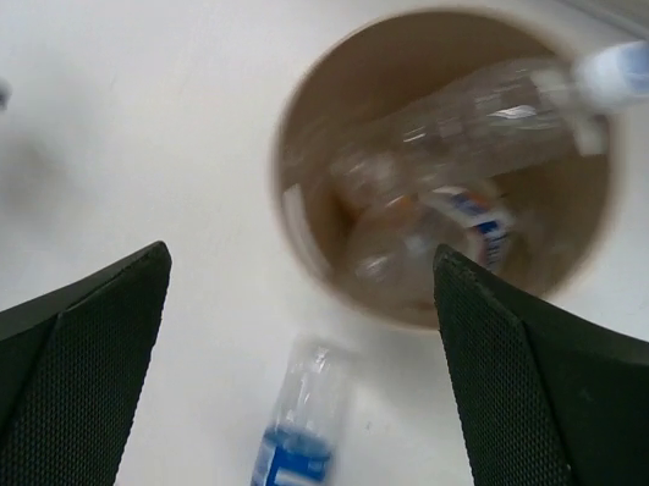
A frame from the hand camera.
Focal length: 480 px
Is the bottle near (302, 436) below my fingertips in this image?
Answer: yes
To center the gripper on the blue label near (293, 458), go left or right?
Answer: left
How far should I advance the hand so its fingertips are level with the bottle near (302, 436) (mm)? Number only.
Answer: 29
